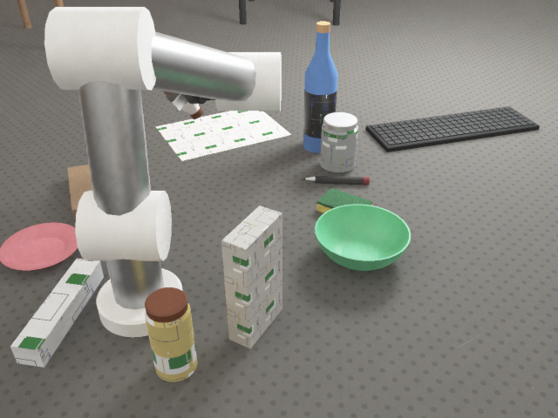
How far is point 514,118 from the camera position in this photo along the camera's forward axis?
1.462m

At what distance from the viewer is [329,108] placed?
4.212ft

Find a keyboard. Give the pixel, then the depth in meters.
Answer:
[450, 128], 1.419 meters

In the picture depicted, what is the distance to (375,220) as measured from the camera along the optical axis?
1.053 meters

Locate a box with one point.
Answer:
(253, 275)

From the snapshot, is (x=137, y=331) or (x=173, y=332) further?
(x=137, y=331)

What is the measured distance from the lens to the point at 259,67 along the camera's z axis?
93.1 centimetres

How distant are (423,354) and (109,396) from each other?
1.496 feet

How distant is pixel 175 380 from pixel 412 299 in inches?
16.02

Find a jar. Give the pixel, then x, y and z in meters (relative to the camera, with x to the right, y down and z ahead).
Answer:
(338, 142), at (0.131, -0.147, 1.212)

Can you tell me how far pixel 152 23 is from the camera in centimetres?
73.2

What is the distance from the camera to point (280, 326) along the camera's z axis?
2.860 ft

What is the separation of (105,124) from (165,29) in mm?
1631

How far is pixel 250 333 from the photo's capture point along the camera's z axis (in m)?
0.816

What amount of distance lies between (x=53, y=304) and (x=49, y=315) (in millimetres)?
25

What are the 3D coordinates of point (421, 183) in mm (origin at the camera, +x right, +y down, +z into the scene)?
(317, -57, 1226)

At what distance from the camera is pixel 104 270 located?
985 millimetres

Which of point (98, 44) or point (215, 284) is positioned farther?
point (215, 284)

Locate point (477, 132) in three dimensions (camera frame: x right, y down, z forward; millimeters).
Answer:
(504, -194, 1401)

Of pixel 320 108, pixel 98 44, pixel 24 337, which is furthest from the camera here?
pixel 320 108
